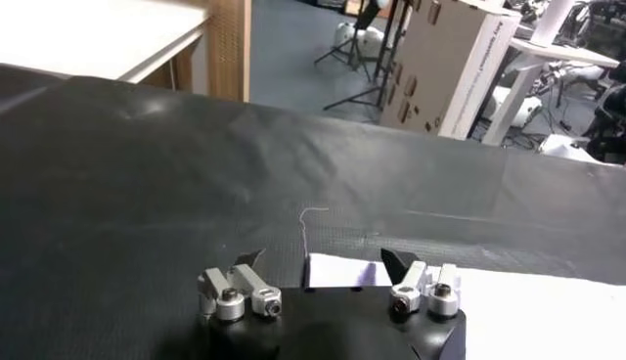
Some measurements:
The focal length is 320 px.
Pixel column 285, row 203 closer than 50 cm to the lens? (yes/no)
yes
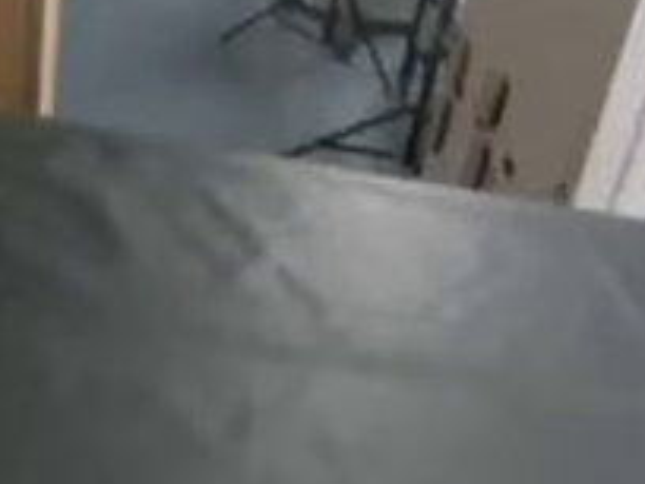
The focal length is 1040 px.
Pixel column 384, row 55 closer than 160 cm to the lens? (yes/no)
no
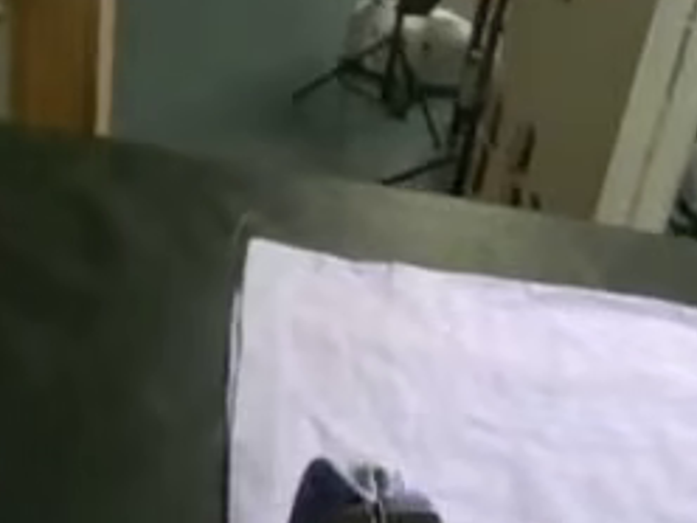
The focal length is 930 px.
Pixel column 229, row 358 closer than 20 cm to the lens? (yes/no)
no
